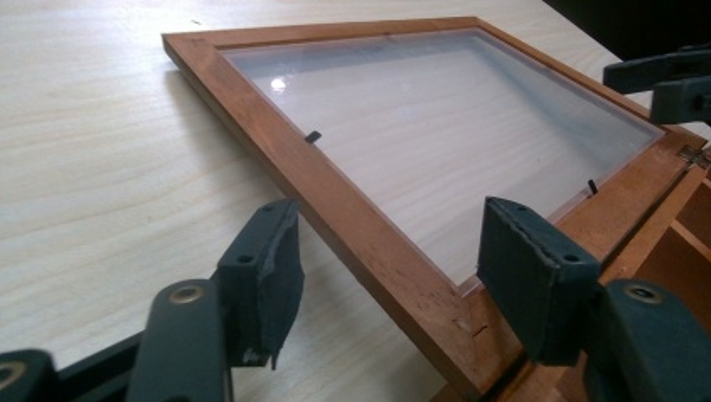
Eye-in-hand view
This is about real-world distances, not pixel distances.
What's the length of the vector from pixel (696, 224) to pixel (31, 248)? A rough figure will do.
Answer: Around 29 cm
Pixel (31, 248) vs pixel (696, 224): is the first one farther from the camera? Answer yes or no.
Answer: No
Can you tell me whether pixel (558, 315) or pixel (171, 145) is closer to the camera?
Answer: Pixel (558, 315)
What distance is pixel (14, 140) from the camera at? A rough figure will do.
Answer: Around 13 cm
